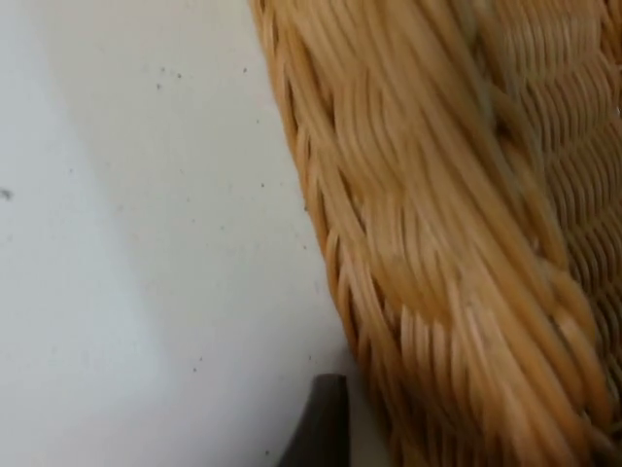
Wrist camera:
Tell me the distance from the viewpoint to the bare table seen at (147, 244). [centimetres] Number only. 12.7
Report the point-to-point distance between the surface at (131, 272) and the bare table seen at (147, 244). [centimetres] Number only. 0.7
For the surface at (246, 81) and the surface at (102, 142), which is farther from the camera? surface at (246, 81)
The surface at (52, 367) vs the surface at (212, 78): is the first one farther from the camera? No
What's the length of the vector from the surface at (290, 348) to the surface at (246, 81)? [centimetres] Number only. 6.7
